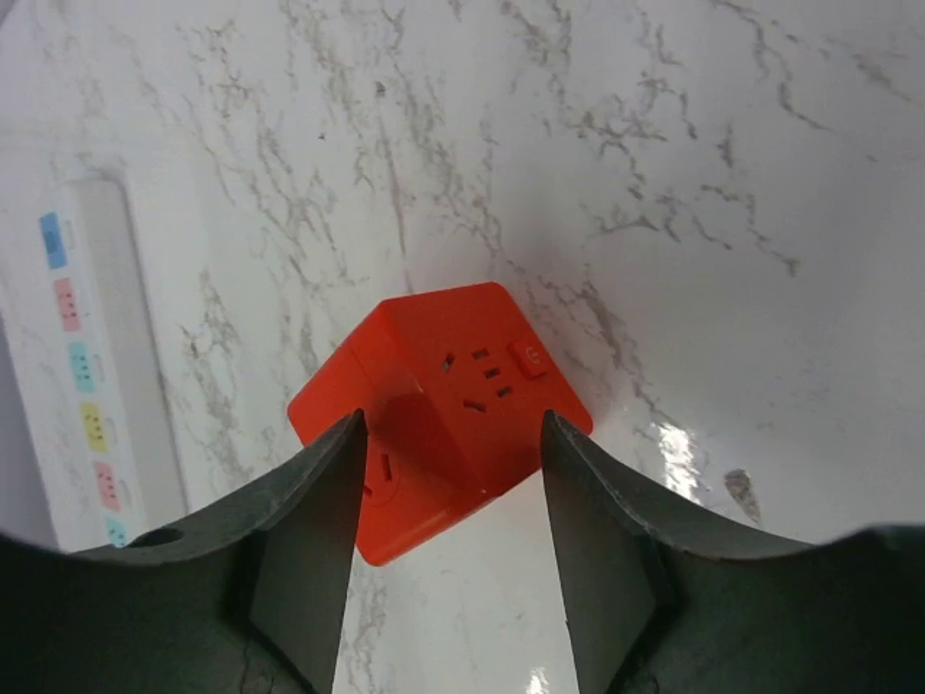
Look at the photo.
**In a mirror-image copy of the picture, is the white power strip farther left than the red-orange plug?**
no

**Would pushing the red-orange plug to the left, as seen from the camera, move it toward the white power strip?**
yes

